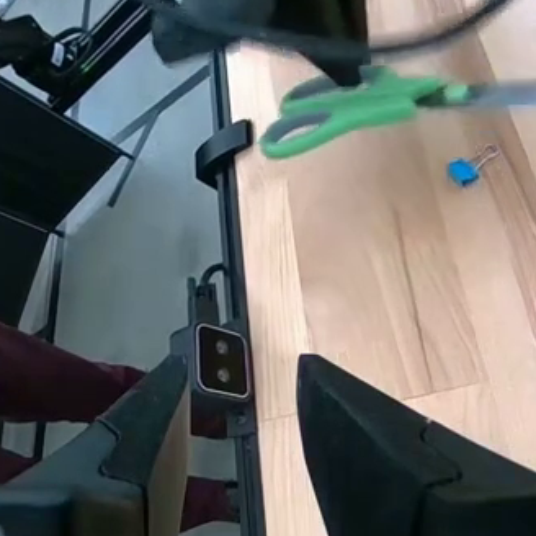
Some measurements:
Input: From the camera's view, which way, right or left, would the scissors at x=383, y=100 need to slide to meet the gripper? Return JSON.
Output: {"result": "left"}
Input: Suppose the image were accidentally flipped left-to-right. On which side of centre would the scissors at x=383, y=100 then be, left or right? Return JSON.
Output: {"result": "left"}
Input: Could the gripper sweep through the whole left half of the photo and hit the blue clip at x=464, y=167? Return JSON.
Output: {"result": "no"}
